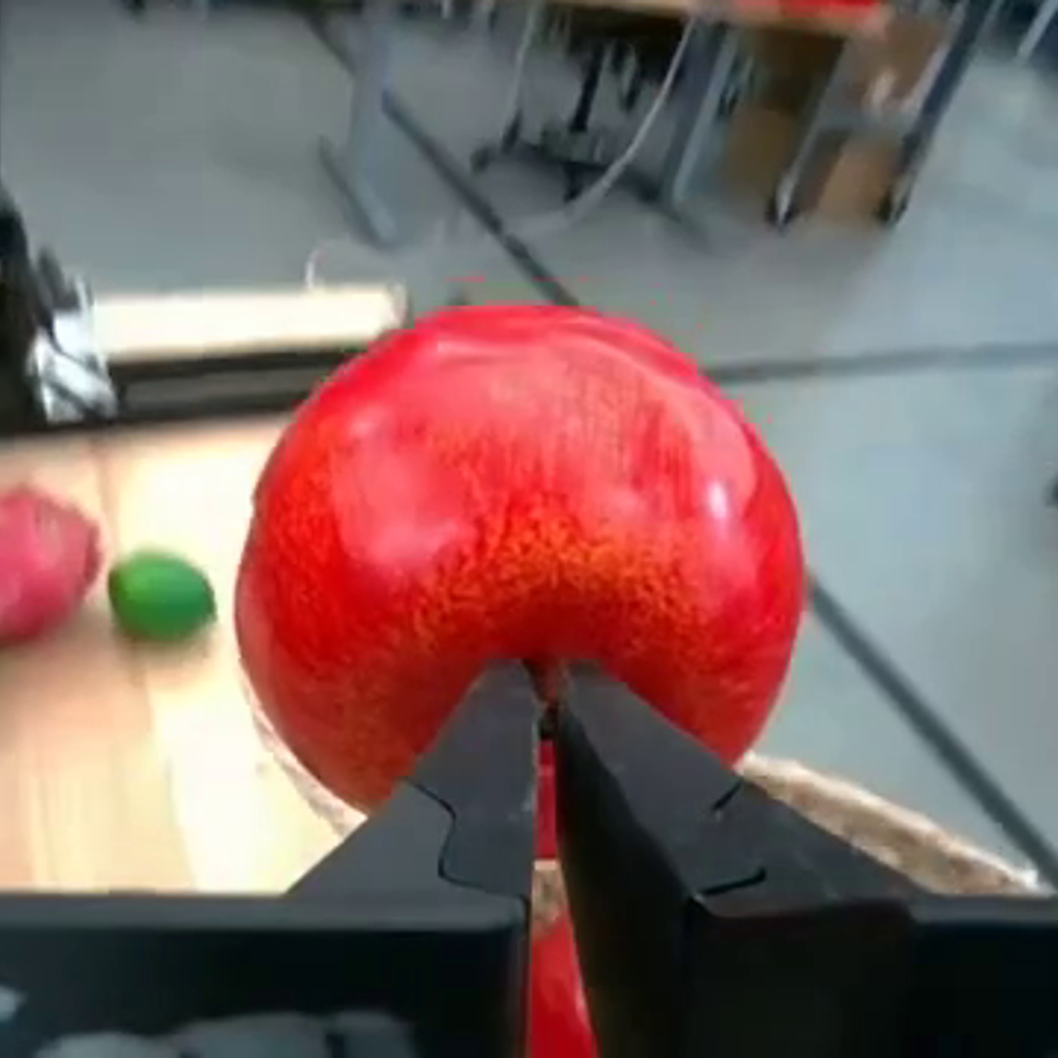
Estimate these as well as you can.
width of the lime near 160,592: 6.0 centimetres
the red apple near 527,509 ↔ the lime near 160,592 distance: 48.5 centimetres
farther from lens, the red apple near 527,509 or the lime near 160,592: The lime
